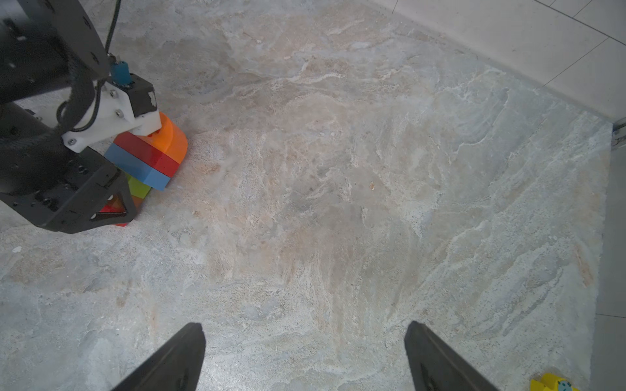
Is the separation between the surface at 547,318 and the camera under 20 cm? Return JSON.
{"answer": false}
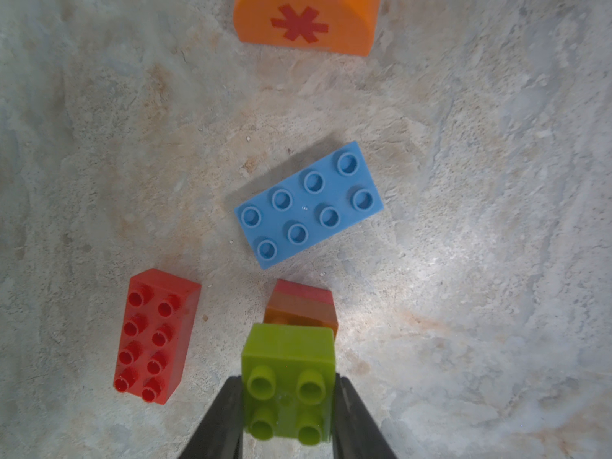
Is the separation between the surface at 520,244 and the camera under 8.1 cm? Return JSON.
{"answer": false}
